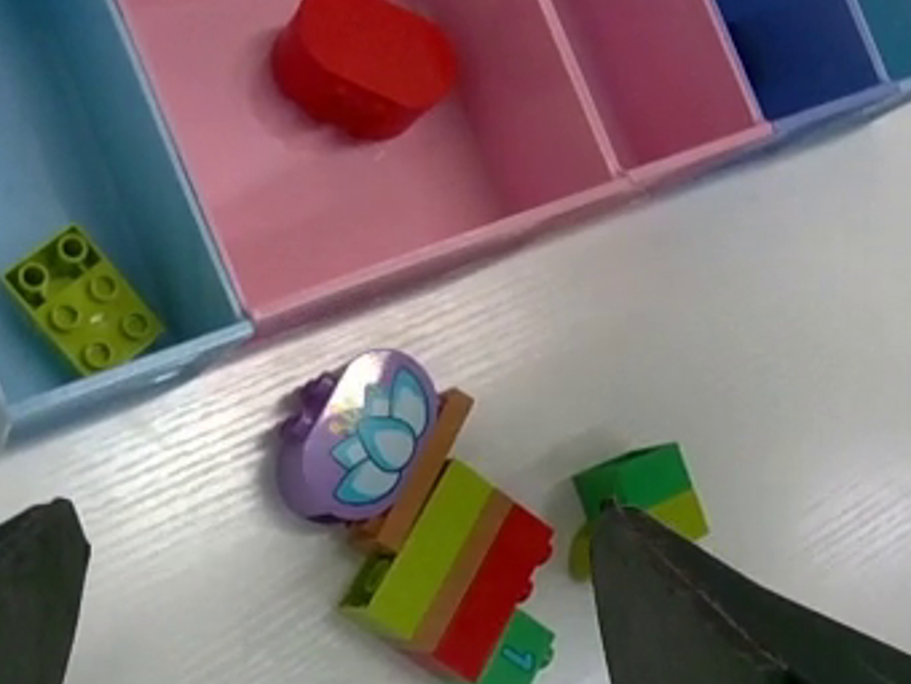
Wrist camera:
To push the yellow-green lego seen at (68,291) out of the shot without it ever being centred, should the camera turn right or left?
right
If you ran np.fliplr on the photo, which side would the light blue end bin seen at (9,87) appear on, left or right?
right
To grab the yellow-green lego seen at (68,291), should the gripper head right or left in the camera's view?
left
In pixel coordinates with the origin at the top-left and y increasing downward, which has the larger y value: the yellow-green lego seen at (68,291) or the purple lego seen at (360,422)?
the purple lego
